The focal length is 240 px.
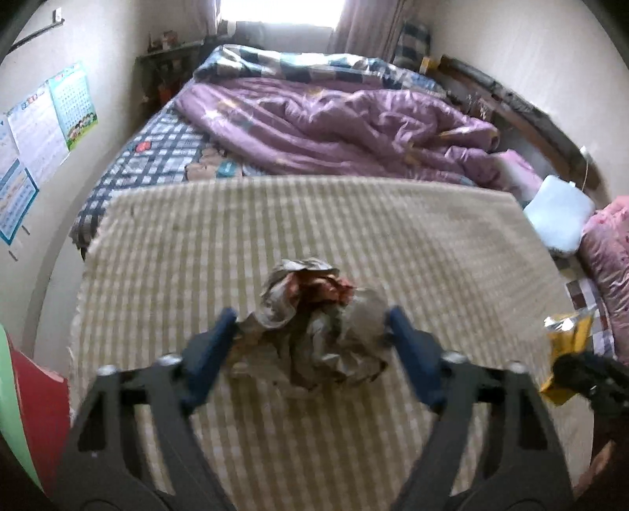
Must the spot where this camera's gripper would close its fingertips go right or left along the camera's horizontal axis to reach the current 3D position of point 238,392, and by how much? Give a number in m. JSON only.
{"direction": "left", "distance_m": 0.039}

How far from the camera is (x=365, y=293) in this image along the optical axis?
0.096 meters

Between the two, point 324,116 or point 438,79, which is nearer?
point 324,116

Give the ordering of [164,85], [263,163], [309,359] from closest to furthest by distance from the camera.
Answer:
1. [309,359]
2. [263,163]
3. [164,85]

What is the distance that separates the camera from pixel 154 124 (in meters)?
0.859

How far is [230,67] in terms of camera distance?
106.3 centimetres

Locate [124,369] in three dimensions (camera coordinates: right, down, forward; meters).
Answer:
(-0.112, 0.073, 0.096)

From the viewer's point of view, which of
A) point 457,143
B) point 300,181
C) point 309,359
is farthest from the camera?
point 457,143

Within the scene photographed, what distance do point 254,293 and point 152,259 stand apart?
3.11 inches

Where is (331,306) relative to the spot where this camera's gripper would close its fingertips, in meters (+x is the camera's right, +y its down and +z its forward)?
(0.008, -0.010, -0.033)

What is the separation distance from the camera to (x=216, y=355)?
3.09 inches

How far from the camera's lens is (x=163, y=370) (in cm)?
6.1

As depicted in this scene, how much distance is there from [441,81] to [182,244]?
2.295 metres

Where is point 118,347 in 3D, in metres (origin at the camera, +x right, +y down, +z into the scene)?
(-0.119, 0.062, 0.103)

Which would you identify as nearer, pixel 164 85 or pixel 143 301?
pixel 143 301

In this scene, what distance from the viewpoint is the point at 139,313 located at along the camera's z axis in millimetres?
119

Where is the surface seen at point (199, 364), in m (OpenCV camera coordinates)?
(-0.038, 0.040, 0.068)

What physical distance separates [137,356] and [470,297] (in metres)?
0.241

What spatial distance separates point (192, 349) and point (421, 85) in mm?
1647

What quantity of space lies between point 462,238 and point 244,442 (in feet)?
0.780

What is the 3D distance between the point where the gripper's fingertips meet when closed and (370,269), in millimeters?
57

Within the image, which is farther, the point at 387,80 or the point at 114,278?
the point at 387,80

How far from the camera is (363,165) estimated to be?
0.754 metres

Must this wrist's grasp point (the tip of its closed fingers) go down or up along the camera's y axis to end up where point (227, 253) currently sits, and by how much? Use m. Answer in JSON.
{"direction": "up", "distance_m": 0.030}

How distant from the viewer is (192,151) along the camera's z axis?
766 millimetres

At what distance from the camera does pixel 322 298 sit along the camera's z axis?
0.097 meters

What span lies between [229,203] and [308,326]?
0.412ft
